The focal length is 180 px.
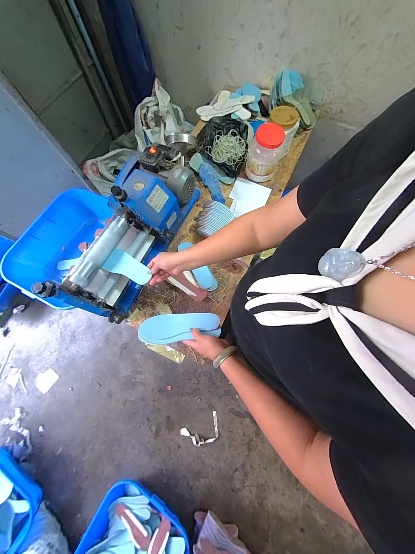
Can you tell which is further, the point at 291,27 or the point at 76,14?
the point at 76,14

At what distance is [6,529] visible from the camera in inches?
38.04

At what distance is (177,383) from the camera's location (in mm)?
1240

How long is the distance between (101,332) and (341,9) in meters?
2.14

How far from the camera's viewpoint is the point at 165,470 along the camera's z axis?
1.10m

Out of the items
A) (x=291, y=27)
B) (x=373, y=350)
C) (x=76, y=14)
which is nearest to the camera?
(x=373, y=350)

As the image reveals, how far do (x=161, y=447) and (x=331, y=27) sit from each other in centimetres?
234.7

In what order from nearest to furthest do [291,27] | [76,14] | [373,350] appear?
[373,350] < [291,27] < [76,14]

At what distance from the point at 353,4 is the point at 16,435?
287.0 cm

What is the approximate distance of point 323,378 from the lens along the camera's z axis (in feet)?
0.49

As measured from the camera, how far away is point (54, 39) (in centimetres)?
103.5

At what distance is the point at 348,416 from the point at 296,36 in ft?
4.74

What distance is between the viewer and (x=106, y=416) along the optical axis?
1.19 meters

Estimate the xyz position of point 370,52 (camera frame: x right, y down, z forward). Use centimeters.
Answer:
(71.9, -98.5, 77.6)

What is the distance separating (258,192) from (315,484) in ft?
3.02

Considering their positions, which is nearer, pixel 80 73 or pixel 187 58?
pixel 187 58

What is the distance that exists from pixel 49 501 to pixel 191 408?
1.02 metres

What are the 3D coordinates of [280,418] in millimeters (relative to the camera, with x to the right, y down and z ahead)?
(125, 242, 301)

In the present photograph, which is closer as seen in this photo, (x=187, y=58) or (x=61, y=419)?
(x=187, y=58)

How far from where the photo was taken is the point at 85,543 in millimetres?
888

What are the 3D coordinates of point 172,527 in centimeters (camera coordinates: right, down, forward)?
(-18.5, 134.4, 94.7)

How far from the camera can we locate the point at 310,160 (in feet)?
4.19

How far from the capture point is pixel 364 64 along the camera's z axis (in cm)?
80.7
